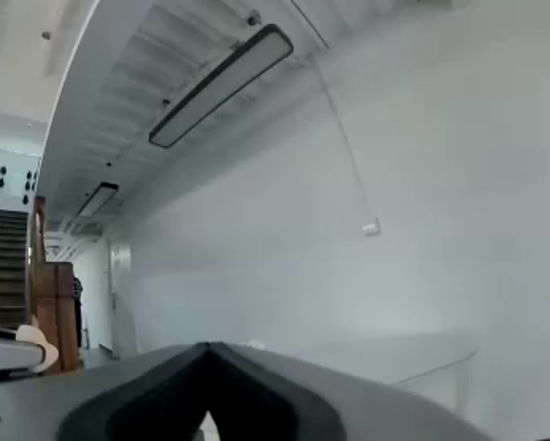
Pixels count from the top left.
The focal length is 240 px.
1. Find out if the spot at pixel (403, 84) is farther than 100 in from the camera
No.
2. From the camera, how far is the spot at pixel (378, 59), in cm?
138.2 cm, roughly.
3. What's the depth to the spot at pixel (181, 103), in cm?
Around 136.5 cm.
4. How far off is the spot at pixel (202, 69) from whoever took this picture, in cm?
It's about 151.0 cm away.
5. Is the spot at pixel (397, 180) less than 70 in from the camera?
Yes.
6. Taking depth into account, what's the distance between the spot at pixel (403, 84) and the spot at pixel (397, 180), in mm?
About 580 mm, straight-line.
